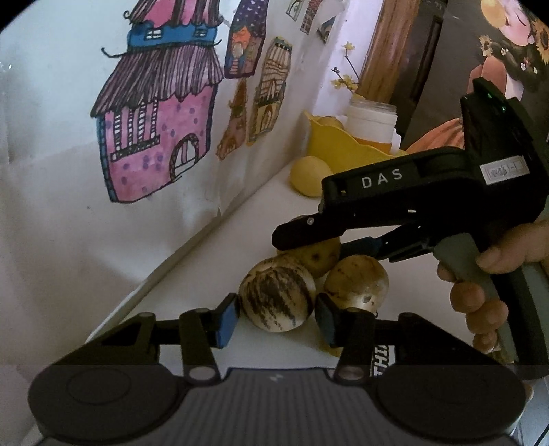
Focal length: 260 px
the round striped fruit at <278, 299> camera depth: 13.4 cm
the point at <273, 210> range from camera: 29.1 cm
viewer distance to the point at <281, 240>: 17.6 cm
the point at <389, 221> distance from lens: 14.2 cm
camera range to the point at <189, 355>: 6.8 cm
